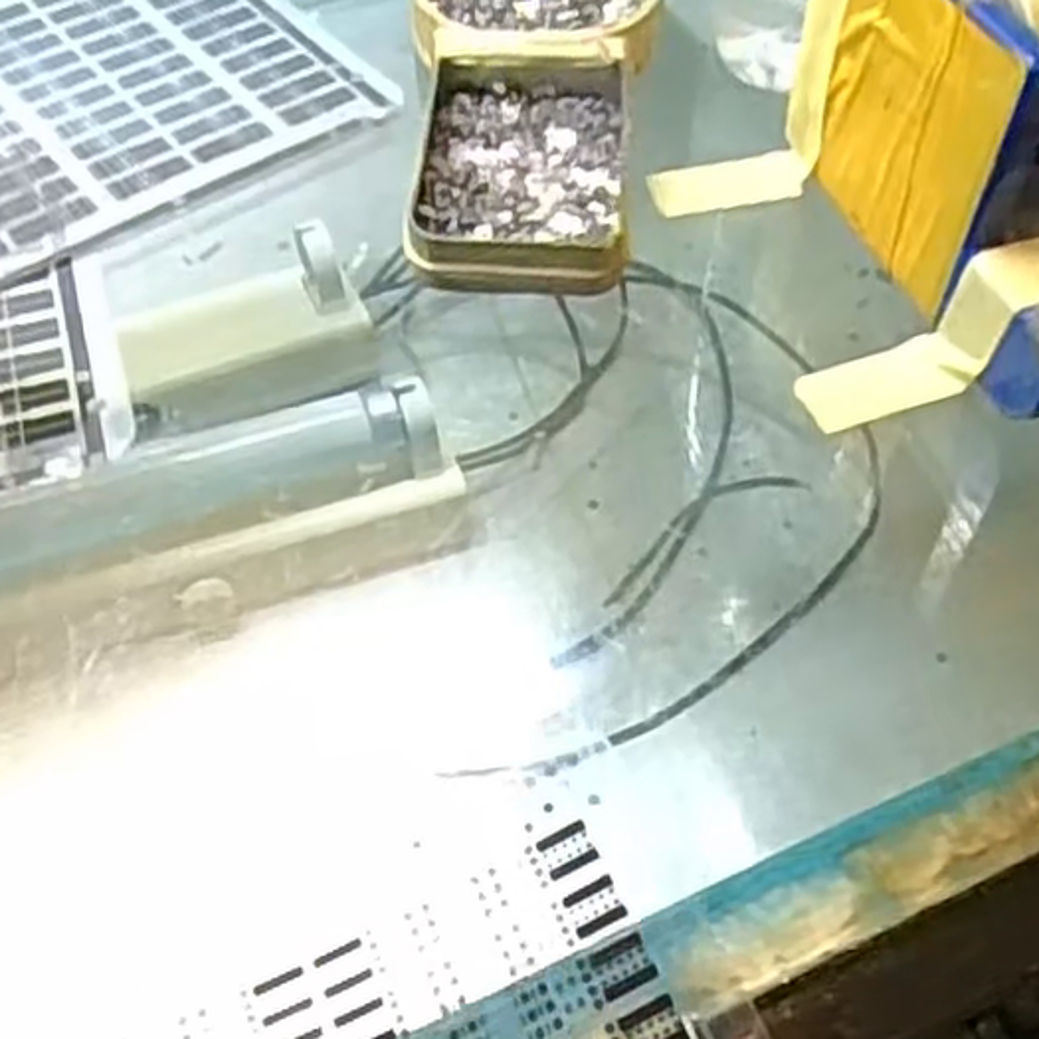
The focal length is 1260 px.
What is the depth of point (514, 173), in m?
0.36
